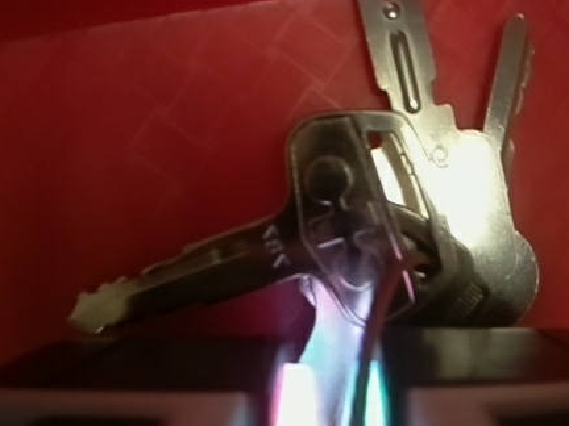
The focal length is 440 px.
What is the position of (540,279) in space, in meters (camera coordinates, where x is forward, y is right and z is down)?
(0.075, 0.046, 0.012)

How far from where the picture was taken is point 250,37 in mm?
67

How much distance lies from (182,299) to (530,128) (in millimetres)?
65

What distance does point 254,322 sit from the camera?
71 mm

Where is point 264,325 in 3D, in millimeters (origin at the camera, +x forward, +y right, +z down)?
(72, -3, 18)

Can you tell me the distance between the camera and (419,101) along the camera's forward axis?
68 mm

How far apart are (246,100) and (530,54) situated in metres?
0.05

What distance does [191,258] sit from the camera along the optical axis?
68 mm

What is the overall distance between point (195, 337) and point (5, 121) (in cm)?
4.4

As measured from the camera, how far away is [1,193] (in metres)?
0.07

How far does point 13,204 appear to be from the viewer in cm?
6.8

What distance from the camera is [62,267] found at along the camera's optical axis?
0.227 feet

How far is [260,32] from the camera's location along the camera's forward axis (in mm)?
67

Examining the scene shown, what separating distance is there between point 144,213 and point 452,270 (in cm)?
5.0

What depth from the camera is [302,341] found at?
0.230 ft

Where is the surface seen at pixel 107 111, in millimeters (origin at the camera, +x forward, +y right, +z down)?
(67, -27, -16)

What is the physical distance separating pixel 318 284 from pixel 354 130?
0.02 meters

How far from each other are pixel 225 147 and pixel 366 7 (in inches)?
1.24
